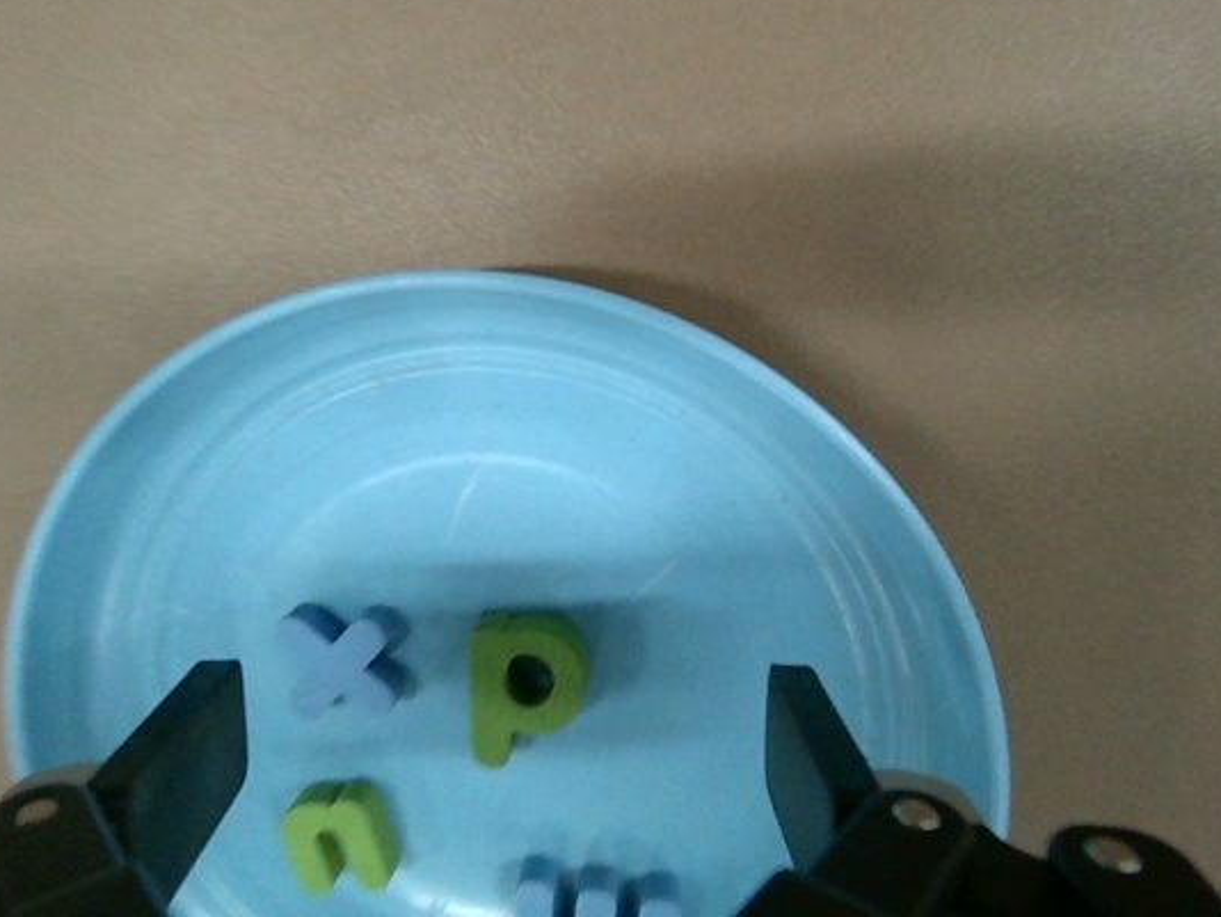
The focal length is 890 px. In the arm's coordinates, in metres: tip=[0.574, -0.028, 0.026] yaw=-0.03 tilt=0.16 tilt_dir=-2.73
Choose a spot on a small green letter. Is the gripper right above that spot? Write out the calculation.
Small green letter: at (531, 655)
Spot straight below the gripper: (521, 670)
Gap right in the image ≈ 0.001 m
Gap up in the image ≈ 0.000 m
Image right, in the arm's axes = (cos(yaw), sin(yaw)) = (cos(-0.03), sin(-0.03)) = (1.000, -0.030)
Image up, in the arm's axes = (-sin(yaw), cos(yaw)) = (0.030, 1.000)
Move = gap right × image right + gap up × image up = 0.001 × (1.000, -0.030) + 0.000 × (0.030, 1.000) = (0.001, 0.000) m
Goal = tip + move = (0.574, -0.028) + (0.001, 0.000) = (0.575, -0.028) m
Distance to move = √(0.001² + 0.000²) = 0.001 m
Lined up (within 0.02 m)? 0.001 < 0.02, so yes
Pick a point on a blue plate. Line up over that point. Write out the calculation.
Blue plate: at (440, 447)
Spot straight below the gripper: (521, 670)
Gap right in the image ≈ -0.017 m
Gap up in the image ≈ 0.044 m
Image right, in the arm's axes = (cos(yaw), sin(yaw)) = (cos(-0.03), sin(-0.03)) = (1.000, -0.030)
Image up, in the arm's axes = (-sin(yaw), cos(yaw)) = (0.030, 1.000)
Move = gap right × image right + gap up × image up = -0.017 × (1.000, -0.030) + 0.044 × (0.030, 1.000) = (-0.016, 0.045) m
Goal = tip + move = (0.574, -0.028) + (-0.016, 0.045) = (0.558, 0.017) m
Distance to move = √((-0.016)² + 0.045²) = 0.048 m
Lined up already (within 0.02 m)? 0.048 ≥ 0.02, so no
